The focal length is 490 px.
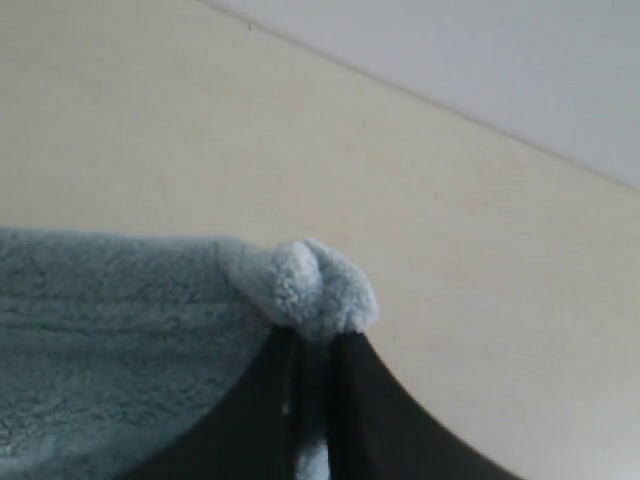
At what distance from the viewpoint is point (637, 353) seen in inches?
13.17

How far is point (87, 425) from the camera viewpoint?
0.371 feet

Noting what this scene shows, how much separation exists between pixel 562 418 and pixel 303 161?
8.46 inches

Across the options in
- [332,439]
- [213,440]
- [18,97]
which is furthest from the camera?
[18,97]

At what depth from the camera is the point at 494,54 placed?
1.016 ft

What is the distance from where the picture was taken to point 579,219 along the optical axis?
35.7 centimetres

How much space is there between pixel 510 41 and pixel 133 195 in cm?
23.9

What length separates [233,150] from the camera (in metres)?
0.272

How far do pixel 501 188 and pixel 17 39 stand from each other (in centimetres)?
29.6

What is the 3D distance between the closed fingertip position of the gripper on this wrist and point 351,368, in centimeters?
3.1

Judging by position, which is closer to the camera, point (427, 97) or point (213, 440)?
point (213, 440)

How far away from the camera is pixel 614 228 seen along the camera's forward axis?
0.368 metres

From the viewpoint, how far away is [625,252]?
14.33 inches

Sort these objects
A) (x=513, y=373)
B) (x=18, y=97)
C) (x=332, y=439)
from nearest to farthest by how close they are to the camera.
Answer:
(x=332, y=439)
(x=18, y=97)
(x=513, y=373)

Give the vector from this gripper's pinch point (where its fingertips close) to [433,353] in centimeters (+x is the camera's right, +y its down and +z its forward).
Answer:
(6.5, 4.3, 15.6)

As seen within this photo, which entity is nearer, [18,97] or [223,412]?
[223,412]

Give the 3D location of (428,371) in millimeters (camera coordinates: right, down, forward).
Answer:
(60, 83, 271)

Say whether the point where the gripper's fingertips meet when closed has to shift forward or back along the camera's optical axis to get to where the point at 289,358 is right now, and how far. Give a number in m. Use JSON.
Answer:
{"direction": "back", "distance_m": 0.028}

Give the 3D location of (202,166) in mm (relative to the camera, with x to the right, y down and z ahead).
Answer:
(-61, -28, 262)

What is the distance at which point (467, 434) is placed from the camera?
0.876 ft

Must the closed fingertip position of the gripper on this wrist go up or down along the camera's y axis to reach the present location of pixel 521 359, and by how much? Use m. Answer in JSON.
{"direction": "down", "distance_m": 0.051}

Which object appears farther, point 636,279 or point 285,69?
point 636,279

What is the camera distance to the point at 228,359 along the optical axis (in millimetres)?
116

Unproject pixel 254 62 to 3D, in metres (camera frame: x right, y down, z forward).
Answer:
(-0.038, -0.094, 0.296)

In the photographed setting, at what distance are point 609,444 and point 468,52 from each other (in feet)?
0.832

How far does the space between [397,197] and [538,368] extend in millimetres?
133

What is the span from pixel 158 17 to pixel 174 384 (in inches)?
9.13
